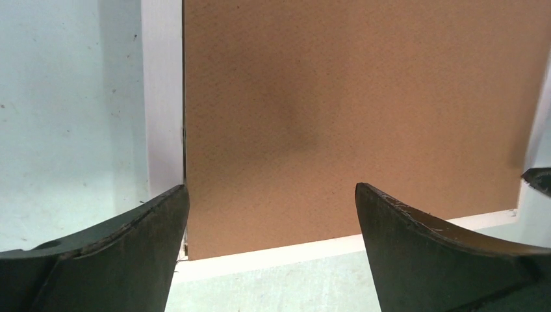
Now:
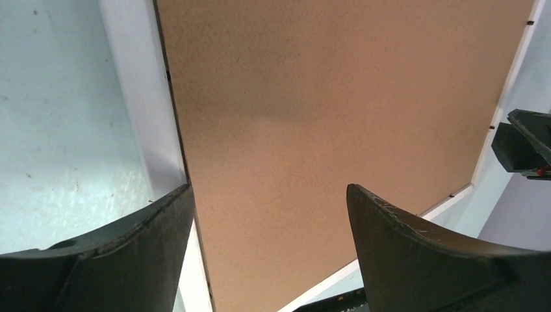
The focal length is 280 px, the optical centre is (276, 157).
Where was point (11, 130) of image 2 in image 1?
[2, 203]
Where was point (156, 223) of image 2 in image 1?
on the gripper
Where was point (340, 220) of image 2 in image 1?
hidden
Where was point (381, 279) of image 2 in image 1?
on the gripper
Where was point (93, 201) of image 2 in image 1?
hidden
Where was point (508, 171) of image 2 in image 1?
out of view
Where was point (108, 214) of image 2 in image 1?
hidden
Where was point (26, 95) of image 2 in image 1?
[8, 173]
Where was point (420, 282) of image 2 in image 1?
on the gripper
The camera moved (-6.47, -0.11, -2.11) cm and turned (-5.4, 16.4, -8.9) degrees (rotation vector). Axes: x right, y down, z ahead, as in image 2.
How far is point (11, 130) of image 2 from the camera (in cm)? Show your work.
Same point in image 1: (2, 203)
Lens distortion: small
With the camera's turn undone = (2, 203) rotated by (5.4, -16.4, 8.9) degrees = (-226, 121)
Shift in x = -226 - 11 = -237 px
Pixels from centre = -226 - 276 = -502 px
Depth = (focal length * move right - pixels from centre * move ahead) / shift = (280 * (-6.47) - (-502) * (-2.11)) / (-237) = (-1811.6 - 1059.22) / (-237) = -2870.82 / (-237) = 12.1 cm
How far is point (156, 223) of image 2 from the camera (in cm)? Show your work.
Same point in image 1: it moves with the camera, so can't triangulate
Depth: about 9.4 cm
